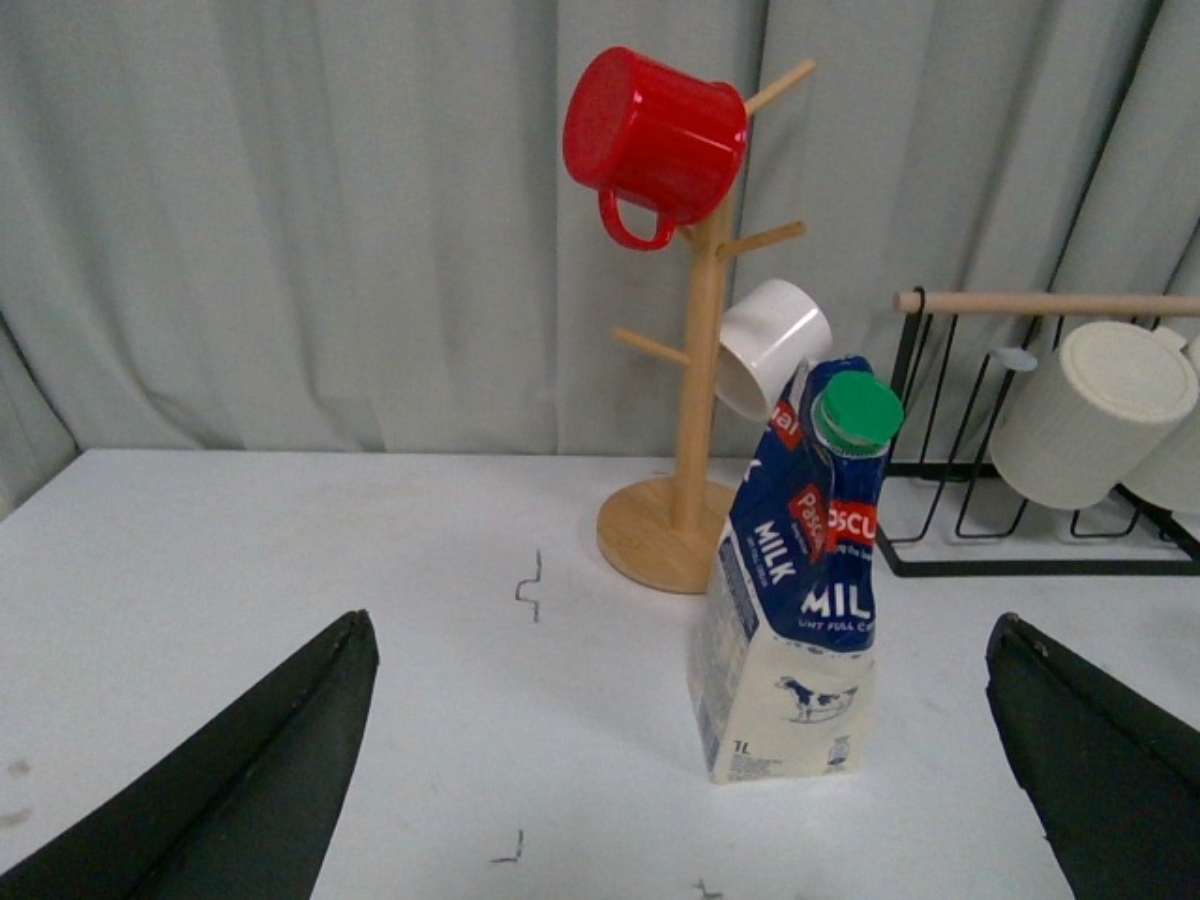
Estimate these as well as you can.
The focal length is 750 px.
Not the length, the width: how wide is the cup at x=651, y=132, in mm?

~89 millimetres

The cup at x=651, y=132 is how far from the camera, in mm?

~348 millimetres

